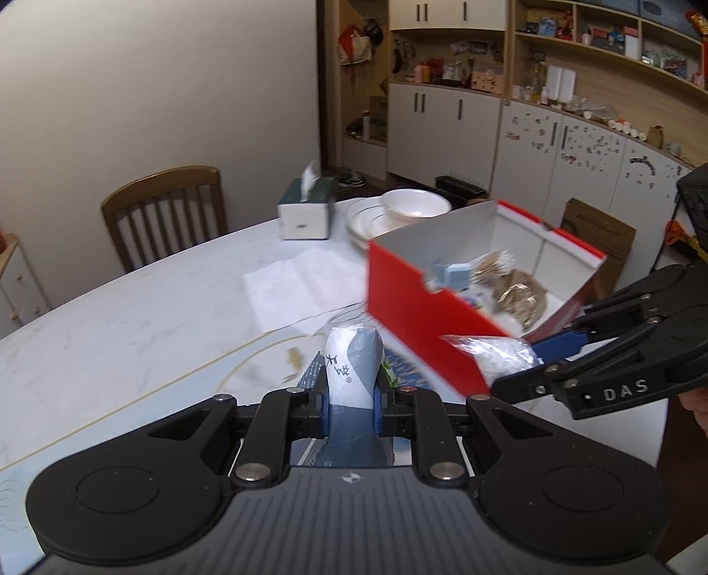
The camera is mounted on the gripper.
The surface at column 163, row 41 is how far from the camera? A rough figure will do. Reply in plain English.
It's 71 centimetres away.
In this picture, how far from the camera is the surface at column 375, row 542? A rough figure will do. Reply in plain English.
Looks like 4 centimetres.
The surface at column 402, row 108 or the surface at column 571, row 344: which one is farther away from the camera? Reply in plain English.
The surface at column 402, row 108 is further away.
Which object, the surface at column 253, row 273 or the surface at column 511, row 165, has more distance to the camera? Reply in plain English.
The more distant is the surface at column 511, row 165.
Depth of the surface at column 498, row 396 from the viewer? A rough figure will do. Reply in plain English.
It's roughly 18 centimetres from the lens.
